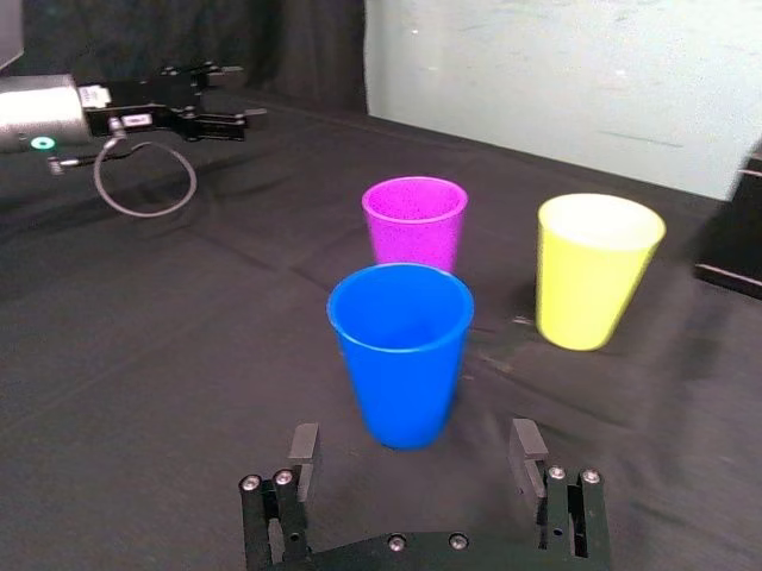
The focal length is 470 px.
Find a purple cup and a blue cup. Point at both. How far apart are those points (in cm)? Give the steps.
Purple cup: at (406, 202), depth ≈ 32.7 cm
Blue cup: at (400, 315), depth ≈ 25.6 cm
Offset in the image plane ≈ 7.6 cm
Depth offset = 32.7 - 25.6 = 7.1 cm
Total distance = √(offset in the image plane² + depth offset²) = √(7.6² + 7.1²) = 10.4 cm
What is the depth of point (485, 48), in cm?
81.0
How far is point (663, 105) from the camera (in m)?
0.662
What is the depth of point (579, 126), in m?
0.761
